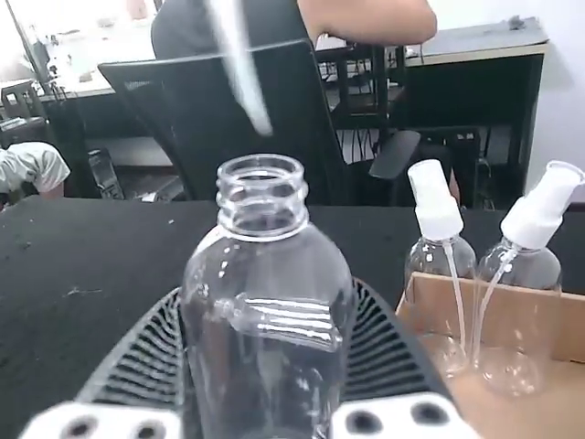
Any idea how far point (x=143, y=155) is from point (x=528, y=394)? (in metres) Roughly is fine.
2.31 m

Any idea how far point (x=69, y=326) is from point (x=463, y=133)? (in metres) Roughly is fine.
1.77 m

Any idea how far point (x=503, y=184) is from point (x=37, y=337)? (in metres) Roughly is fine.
1.96 m

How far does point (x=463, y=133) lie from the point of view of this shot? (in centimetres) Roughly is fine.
179 cm

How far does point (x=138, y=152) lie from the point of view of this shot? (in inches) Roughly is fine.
91 in

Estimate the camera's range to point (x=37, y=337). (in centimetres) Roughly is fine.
36 cm

